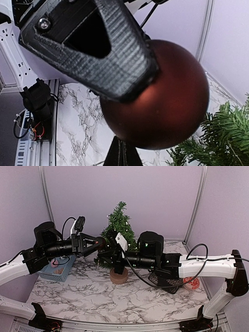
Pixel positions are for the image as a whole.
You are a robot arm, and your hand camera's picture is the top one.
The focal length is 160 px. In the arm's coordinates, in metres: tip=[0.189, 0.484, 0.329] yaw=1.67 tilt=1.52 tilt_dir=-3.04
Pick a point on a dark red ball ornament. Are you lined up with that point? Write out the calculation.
Dark red ball ornament: pixel (170, 99)
Spot straight below the gripper: (122, 141)
Gap right in the image ~ 0.013 m
Gap up in the image ~ -0.022 m (as if seen from straight overhead; perspective puts the point's pixel above the landing spot)
Image right, in the arm's axes = (cos(yaw), sin(yaw)) = (cos(1.67), sin(1.67)) = (-0.099, 0.995)
Image up, in the arm's axes = (-sin(yaw), cos(yaw)) = (-0.995, -0.099)
Move = gap right * image right + gap up * image up = 0.013 * (-0.099, 0.995) + (-0.022) * (-0.995, -0.099) = (0.021, 0.015) m
Goal = tip + move = (0.189, 0.484) + (0.021, 0.015) = (0.210, 0.499) m
Length of the move = sqrt(0.021**2 + 0.015**2) = 0.026 m
Lined up (within 0.02 m)? 0.026 >= 0.02, so no
